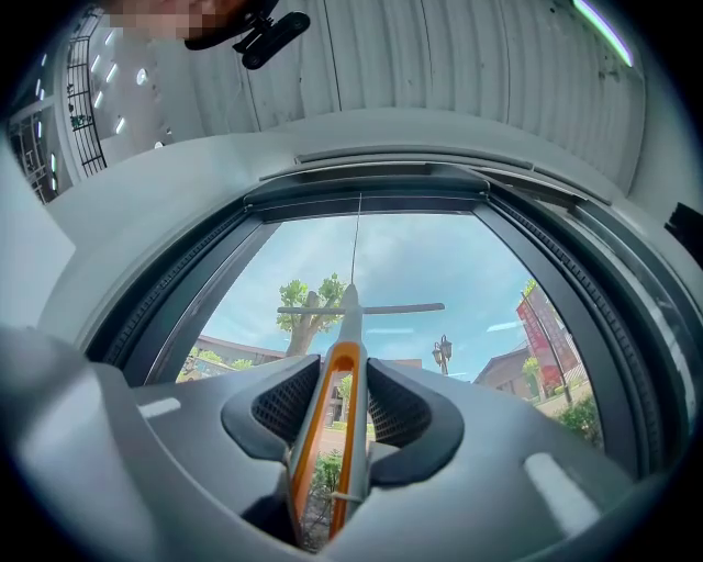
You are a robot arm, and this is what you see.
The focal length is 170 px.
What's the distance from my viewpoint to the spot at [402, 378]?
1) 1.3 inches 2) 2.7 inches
2
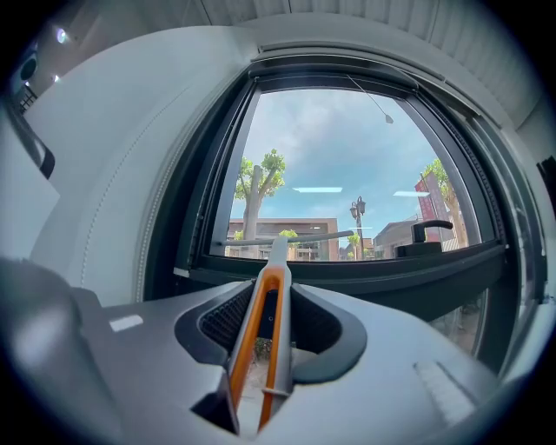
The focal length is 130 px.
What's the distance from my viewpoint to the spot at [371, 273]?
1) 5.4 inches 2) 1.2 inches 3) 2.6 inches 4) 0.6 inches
1
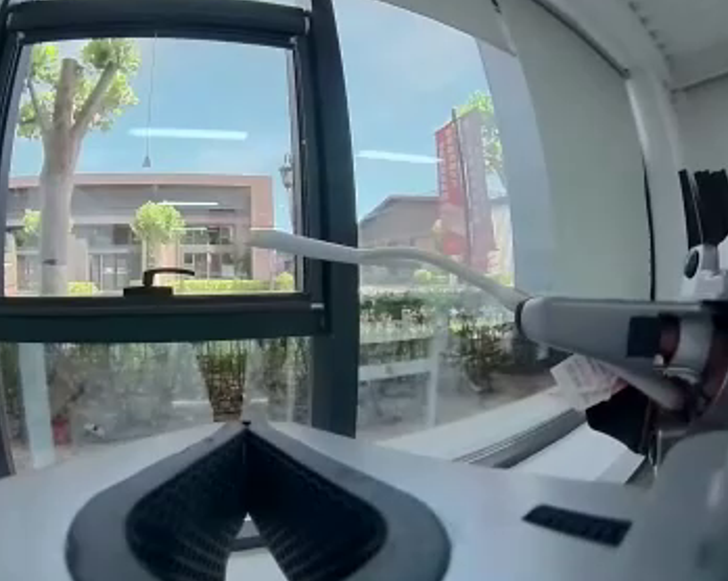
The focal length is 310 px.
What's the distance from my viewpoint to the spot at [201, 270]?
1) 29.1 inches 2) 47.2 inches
1
